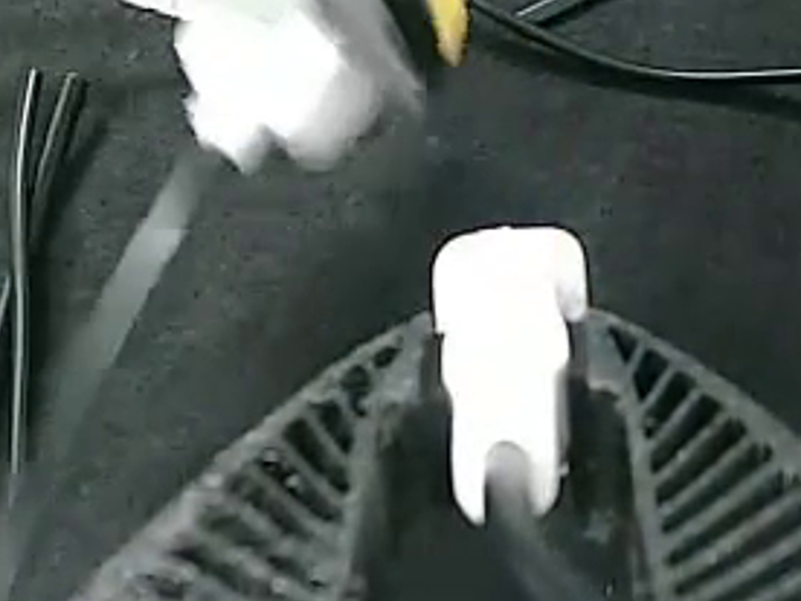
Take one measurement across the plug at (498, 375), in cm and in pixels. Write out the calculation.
Actual size ≈ 1.2 cm
Opposite edges: (442, 375), (567, 375)
Size in pixels = 567 − 442 = 125 px
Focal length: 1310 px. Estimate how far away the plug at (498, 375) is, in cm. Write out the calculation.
Depth = focal length × actual size ÷ size in pixels = 1310 × 1.2 ÷ 125 = 12.6 cm
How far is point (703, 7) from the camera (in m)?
0.294
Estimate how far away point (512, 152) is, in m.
0.277
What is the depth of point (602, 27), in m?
0.292
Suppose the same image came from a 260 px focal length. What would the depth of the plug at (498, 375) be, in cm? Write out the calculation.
Depth = focal length × actual size ÷ size in pixels = 260 × 1.2 ÷ 125 = 2.5 cm
